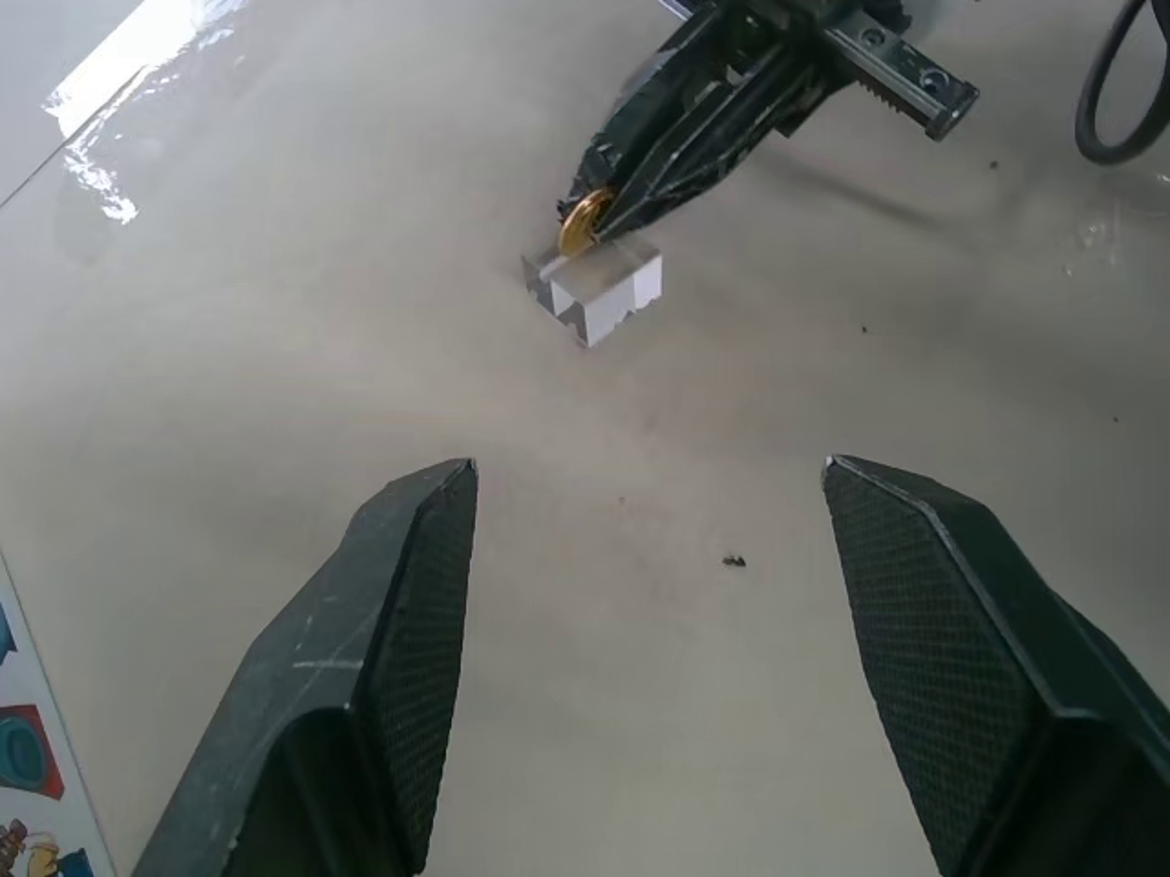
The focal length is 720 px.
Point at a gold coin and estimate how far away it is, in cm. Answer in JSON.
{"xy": [574, 238], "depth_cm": 21.0}
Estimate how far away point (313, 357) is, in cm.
20.5
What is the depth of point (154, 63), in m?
0.240
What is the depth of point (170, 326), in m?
0.206
